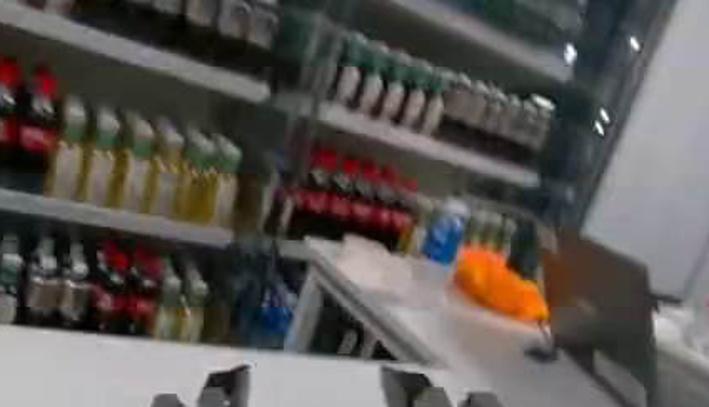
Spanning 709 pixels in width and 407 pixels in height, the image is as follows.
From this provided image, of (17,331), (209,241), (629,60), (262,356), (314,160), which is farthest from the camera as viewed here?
(629,60)

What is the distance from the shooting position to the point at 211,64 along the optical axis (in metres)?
1.258

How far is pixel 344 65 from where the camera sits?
1.419 m

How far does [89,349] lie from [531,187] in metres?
1.611

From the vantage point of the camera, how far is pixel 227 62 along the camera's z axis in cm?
128.5

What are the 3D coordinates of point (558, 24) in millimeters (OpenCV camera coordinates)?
(593, -527, 1762)

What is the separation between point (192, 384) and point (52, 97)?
2.843 ft

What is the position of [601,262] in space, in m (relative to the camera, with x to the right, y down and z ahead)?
(0.371, 0.092, 0.884)

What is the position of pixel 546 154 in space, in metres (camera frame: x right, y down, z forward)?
(0.601, -0.152, 1.859)

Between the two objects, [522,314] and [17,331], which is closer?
[17,331]

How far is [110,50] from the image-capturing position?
1.085 metres

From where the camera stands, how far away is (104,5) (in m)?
1.114

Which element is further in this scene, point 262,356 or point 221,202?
point 221,202

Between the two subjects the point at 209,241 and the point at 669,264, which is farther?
the point at 669,264

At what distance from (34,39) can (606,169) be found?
2438 millimetres

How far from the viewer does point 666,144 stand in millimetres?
2900

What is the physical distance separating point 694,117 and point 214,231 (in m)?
2.616

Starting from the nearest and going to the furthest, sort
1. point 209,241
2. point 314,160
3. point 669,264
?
1. point 209,241
2. point 314,160
3. point 669,264

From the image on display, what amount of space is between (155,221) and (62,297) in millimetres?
265

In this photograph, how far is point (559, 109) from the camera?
1892 millimetres

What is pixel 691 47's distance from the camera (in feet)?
9.156

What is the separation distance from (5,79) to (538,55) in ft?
4.692

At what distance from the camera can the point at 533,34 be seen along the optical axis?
1.743 m
